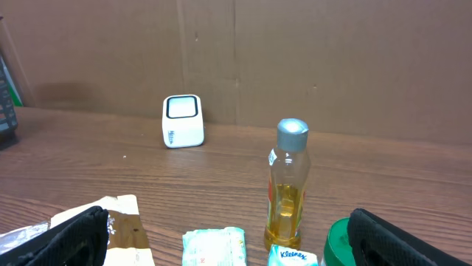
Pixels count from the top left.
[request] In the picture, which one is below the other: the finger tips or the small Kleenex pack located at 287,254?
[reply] the small Kleenex pack located at 287,254
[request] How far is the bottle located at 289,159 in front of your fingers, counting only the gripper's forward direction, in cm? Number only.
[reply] 13.7
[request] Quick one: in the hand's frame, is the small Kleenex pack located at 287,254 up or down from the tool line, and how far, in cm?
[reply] 15.9 down
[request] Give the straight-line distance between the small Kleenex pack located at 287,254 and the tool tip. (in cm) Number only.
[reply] 20.3
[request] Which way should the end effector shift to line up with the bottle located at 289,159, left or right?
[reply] right
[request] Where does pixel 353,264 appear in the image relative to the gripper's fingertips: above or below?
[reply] below
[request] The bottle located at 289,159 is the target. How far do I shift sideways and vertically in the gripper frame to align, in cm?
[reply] 5.5 right / 5.5 down
